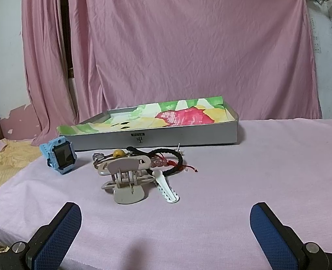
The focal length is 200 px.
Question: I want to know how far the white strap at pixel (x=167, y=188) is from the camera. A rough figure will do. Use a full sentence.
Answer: The white strap at pixel (x=167, y=188) appears at a camera distance of 214 mm.

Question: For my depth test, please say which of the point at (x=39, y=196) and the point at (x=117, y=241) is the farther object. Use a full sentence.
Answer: Checking the point at (x=39, y=196) against the point at (x=117, y=241), the farther from the camera turns out to be the point at (x=39, y=196).

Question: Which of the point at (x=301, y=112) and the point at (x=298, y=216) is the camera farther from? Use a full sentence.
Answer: Checking the point at (x=301, y=112) against the point at (x=298, y=216), the farther from the camera turns out to be the point at (x=301, y=112).

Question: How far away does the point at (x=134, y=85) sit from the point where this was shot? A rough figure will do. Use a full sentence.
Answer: From the lens, the point at (x=134, y=85) is about 1158 mm away.

